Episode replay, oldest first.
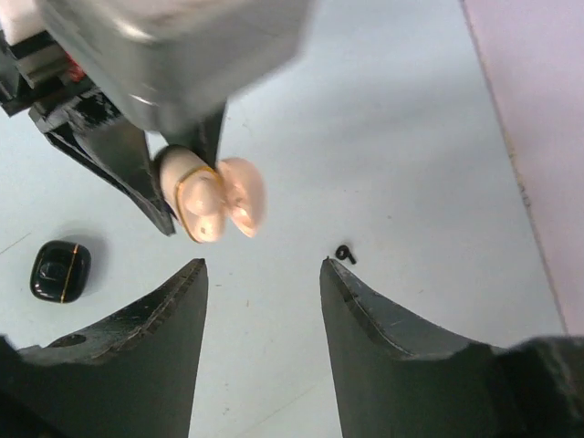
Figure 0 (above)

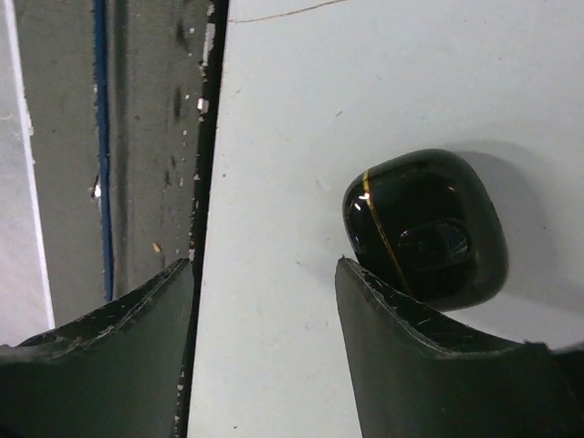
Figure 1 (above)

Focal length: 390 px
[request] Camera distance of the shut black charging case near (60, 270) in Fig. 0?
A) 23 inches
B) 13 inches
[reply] B) 13 inches
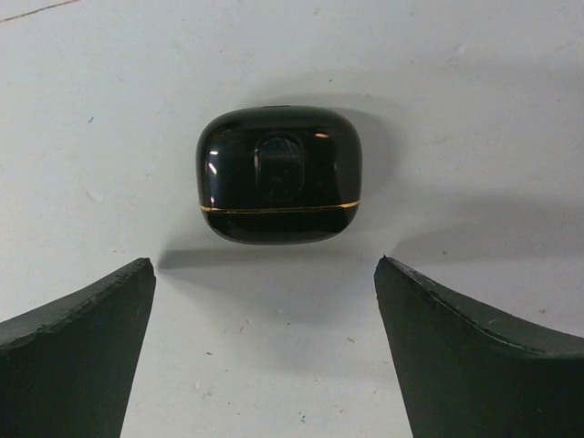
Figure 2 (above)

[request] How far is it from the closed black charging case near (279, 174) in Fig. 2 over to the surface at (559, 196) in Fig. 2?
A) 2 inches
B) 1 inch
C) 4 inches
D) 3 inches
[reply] C) 4 inches
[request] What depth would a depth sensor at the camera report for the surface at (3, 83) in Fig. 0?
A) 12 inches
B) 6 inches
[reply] B) 6 inches
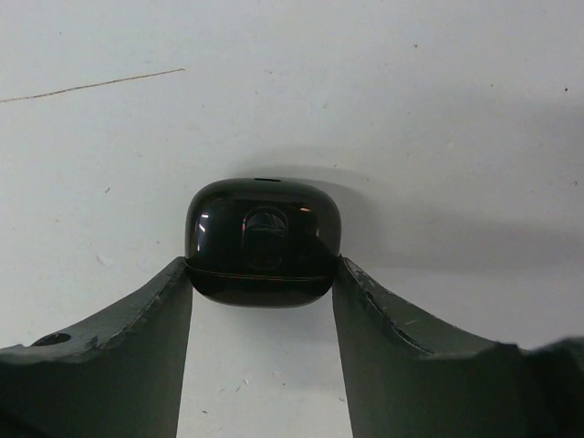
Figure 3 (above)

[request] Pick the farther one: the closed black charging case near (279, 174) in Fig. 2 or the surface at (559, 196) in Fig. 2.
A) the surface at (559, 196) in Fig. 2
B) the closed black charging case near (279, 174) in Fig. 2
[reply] A) the surface at (559, 196) in Fig. 2
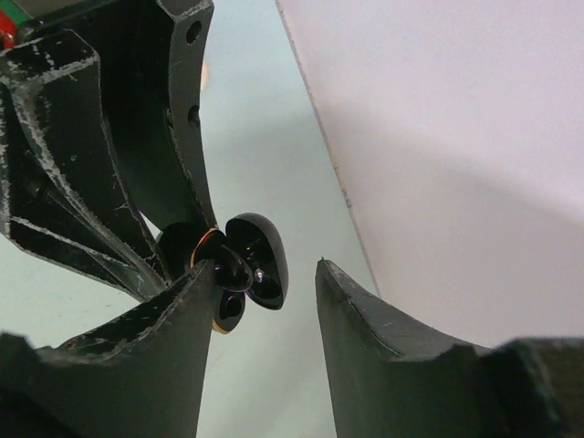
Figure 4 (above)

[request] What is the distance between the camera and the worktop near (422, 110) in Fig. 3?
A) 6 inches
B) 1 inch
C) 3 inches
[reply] A) 6 inches
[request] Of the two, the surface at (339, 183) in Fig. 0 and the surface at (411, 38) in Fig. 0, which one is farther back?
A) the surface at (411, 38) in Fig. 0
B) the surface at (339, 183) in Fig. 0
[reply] A) the surface at (411, 38) in Fig. 0
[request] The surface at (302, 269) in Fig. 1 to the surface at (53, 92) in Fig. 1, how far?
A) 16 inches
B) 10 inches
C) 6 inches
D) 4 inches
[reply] C) 6 inches
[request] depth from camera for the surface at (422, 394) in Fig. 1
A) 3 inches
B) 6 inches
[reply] A) 3 inches
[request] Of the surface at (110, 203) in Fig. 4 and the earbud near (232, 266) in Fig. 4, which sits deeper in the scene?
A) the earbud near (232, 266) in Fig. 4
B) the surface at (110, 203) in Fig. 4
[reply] A) the earbud near (232, 266) in Fig. 4
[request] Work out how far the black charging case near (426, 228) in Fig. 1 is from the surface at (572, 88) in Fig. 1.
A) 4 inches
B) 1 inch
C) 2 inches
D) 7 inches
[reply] C) 2 inches
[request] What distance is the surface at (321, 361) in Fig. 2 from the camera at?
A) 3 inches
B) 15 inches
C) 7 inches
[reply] C) 7 inches
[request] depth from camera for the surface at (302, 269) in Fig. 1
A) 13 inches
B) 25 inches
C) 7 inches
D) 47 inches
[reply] C) 7 inches
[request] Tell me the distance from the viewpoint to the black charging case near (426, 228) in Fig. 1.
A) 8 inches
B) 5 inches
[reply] B) 5 inches
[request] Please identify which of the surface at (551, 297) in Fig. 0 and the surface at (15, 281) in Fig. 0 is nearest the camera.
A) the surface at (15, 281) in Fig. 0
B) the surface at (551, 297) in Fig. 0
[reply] A) the surface at (15, 281) in Fig. 0
